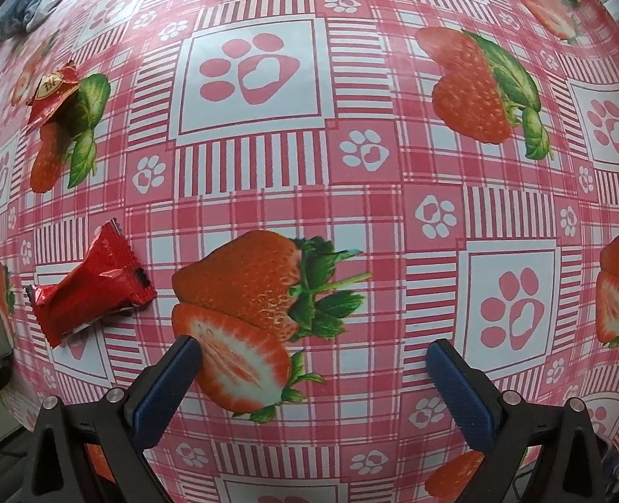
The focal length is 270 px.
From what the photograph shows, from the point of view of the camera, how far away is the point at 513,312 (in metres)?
0.24

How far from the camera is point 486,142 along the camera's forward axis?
23.0 cm

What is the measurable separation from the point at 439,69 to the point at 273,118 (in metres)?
0.20

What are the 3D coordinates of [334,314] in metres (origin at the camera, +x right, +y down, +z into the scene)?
(0.023, 0.057, 0.242)

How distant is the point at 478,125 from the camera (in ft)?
0.75

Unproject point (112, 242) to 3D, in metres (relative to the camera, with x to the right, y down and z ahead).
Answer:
(-0.200, -0.010, 0.220)

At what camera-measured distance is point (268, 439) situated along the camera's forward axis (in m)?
0.25

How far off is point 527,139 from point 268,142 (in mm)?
309

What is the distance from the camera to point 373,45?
0.23m

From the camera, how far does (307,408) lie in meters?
0.25

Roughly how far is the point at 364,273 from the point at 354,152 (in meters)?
0.11

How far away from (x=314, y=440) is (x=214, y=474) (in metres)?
0.16

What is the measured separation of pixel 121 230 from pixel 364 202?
0.799ft

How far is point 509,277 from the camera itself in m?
0.24

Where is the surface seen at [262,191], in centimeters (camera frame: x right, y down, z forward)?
(-4.3, -5.4, 23.9)

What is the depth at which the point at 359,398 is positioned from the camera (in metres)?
0.24

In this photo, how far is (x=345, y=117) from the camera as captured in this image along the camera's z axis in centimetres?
23.2

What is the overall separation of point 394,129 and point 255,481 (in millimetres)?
446
